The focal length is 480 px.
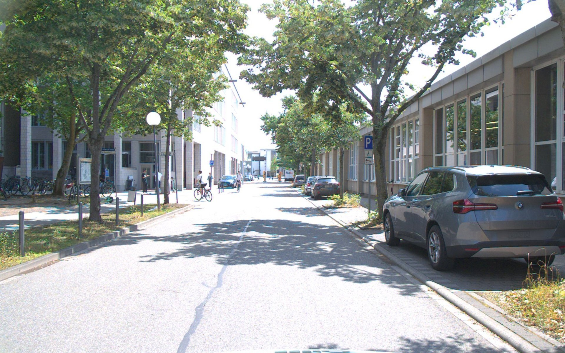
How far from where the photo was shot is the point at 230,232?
13.0 m

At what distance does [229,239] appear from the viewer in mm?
11655

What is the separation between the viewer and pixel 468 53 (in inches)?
467

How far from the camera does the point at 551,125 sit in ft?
40.5

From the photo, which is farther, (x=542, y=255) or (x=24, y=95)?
(x=24, y=95)

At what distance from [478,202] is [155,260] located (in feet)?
18.2

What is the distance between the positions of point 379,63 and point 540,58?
6883 mm

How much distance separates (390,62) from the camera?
14.6 meters

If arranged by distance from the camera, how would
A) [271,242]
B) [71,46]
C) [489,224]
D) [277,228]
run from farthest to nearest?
1. [277,228]
2. [71,46]
3. [271,242]
4. [489,224]

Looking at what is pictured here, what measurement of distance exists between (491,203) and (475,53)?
634 cm

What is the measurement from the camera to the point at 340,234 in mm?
12905

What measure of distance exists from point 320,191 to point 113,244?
20788 millimetres

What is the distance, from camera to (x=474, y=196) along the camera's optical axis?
6.92 m

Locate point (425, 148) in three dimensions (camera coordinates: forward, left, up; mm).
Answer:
(20106, -5879, 1001)

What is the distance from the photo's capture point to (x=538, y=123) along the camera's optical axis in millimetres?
12500

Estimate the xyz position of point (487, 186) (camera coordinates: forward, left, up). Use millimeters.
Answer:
(7158, -3018, -187)

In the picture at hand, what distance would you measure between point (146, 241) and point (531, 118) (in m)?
10.2

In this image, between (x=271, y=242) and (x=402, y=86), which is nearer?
(x=271, y=242)

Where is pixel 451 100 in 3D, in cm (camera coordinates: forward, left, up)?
(1778, -615, 262)

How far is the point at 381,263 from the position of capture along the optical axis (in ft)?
28.0

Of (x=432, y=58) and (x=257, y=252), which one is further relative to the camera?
(x=432, y=58)

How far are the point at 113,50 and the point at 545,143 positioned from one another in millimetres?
11504

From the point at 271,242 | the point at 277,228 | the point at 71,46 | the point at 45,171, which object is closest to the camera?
the point at 271,242
